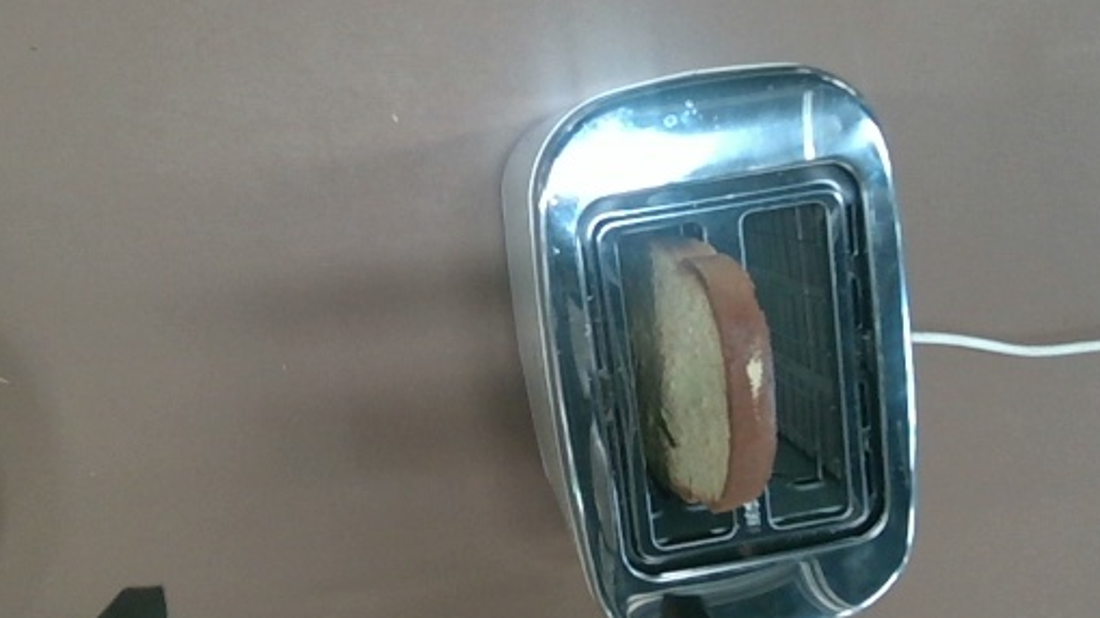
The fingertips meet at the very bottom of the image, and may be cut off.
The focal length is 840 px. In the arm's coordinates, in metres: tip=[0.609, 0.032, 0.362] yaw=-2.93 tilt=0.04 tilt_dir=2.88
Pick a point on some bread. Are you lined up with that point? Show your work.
Bread: pixel (701, 338)
Spot straight below the gripper: (435, 324)
Gap right in the image ≈ 0.101 m
Gap up in the image ≈ 0.027 m
Image right, in the arm's axes = (cos(yaw), sin(yaw)) = (cos(-2.93), sin(-2.93)) = (-0.978, -0.210)
Image up, in the arm's axes = (-sin(yaw), cos(yaw)) = (0.210, -0.978)
Move = gap right · image right + gap up · image up = 0.101 · (-0.978, -0.210) + 0.027 · (0.210, -0.978) = (-0.093, -0.048) m
Goal = tip + move = (0.609, 0.032) + (-0.093, -0.048) = (0.516, -0.016) m
Distance to move = √((-0.093)² + (-0.048)²) = 0.105 m
Lined up (within 0.02 m)? 0.105 ≥ 0.02, so no
